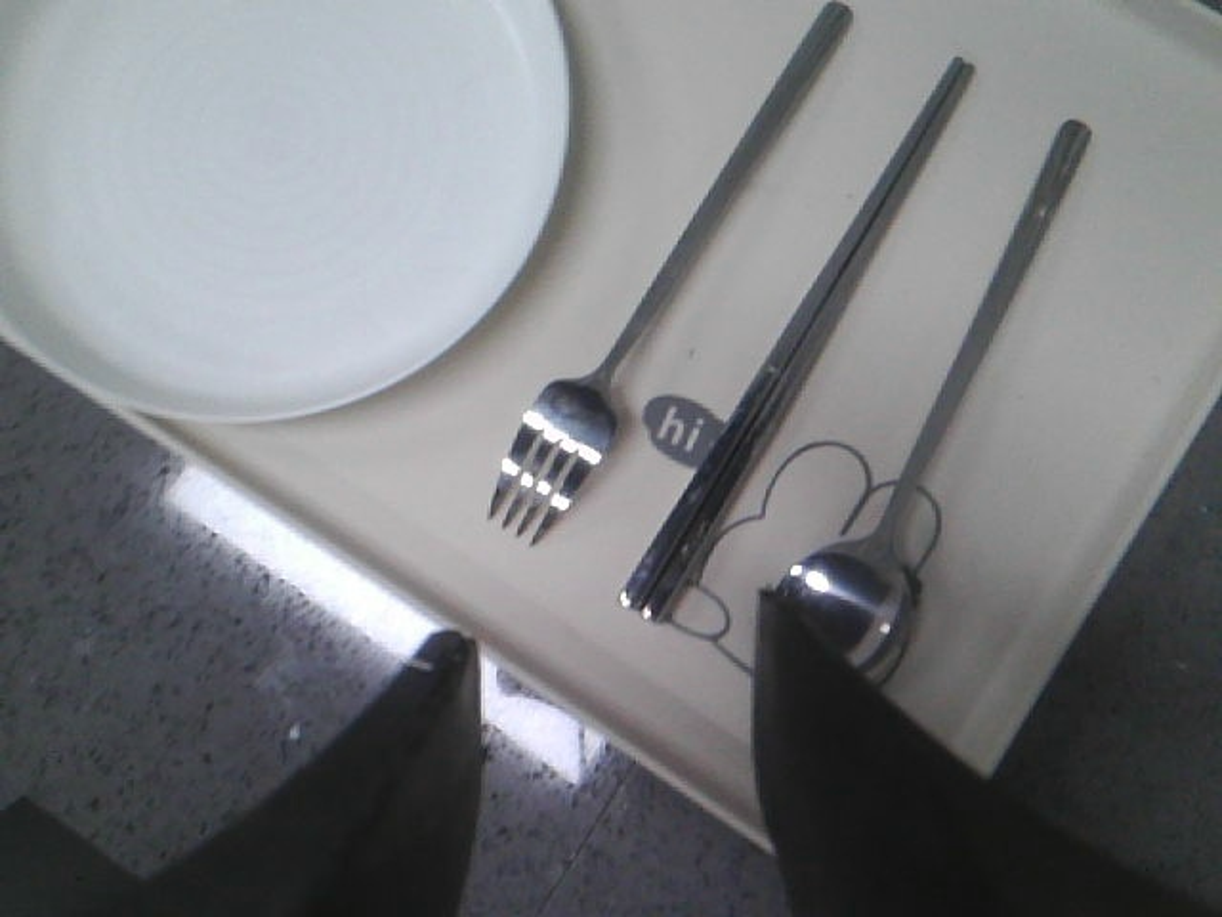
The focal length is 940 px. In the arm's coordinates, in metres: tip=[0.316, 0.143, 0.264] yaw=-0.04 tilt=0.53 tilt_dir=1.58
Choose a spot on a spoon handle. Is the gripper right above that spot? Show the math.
Spoon handle: at (1072, 142)
Where the gripper would land: (642, 641)
Error right in the image: about 0.130 m
Error up in the image: about 0.142 m
Image right, in the arm's axes = (cos(yaw), sin(yaw)) = (cos(-0.04), sin(-0.04)) = (0.999, -0.040)
Image up, in the arm's axes = (-sin(yaw), cos(yaw)) = (0.040, 0.999)
Move = error right * image right + error up * image up = 0.130 * (0.999, -0.040) + 0.142 * (0.040, 0.999) = (0.136, 0.137) m
New position = tip + move = (0.316, 0.143) + (0.136, 0.137) = (0.452, 0.280) m
Length of the move = sqrt(0.136^2 + 0.137^2) = 0.193 m
Lined up (within 0.02 m)? 0.193 >= 0.02, so no
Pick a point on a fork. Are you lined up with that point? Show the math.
Fork: at (566, 434)
Where the gripper would land: (642, 641)
Error right in the image: about -0.019 m
Error up in the image: about 0.058 m
Image right, in the arm's axes = (cos(yaw), sin(yaw)) = (cos(-0.04), sin(-0.04)) = (0.999, -0.040)
Image up, in the arm's axes = (-sin(yaw), cos(yaw)) = (0.040, 0.999)
Move = error right * image right + error up * image up = -0.019 * (0.999, -0.040) + 0.058 * (0.040, 0.999) = (-0.017, 0.059) m
New position = tip + move = (0.316, 0.143) + (-0.017, 0.059) = (0.299, 0.202) m
Length of the move = sqrt((-0.017)^2 + 0.059^2) = 0.061 m
Lined up (within 0.02 m)? 0.061 >= 0.02, so no
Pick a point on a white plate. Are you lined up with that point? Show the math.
White plate: at (270, 201)
Where the gripper would land: (642, 641)
Error right in the image: about -0.107 m
Error up in the image: about 0.132 m
Image right, in the arm's axes = (cos(yaw), sin(yaw)) = (cos(-0.04), sin(-0.04)) = (0.999, -0.040)
Image up, in the arm's axes = (-sin(yaw), cos(yaw)) = (0.040, 0.999)
Move = error right * image right + error up * image up = -0.107 * (0.999, -0.040) + 0.132 * (0.040, 0.999) = (-0.102, 0.136) m
New position = tip + move = (0.316, 0.143) + (-0.102, 0.136) = (0.214, 0.279) m
Length of the move = sqrt((-0.102)^2 + 0.136^2) = 0.170 m
Lined up (within 0.02 m)? 0.170 >= 0.02, so no
